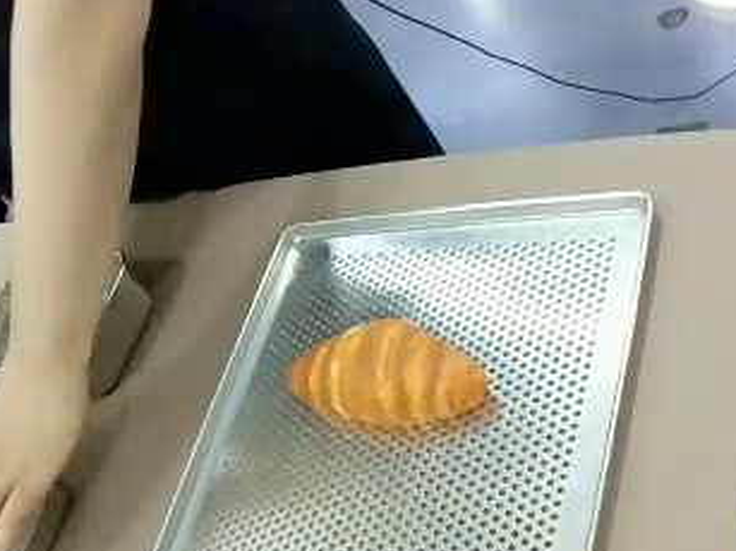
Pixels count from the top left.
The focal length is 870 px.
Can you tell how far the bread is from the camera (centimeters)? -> Close to 52.9 cm.
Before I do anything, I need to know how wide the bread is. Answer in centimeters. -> It's about 7.2 cm across.
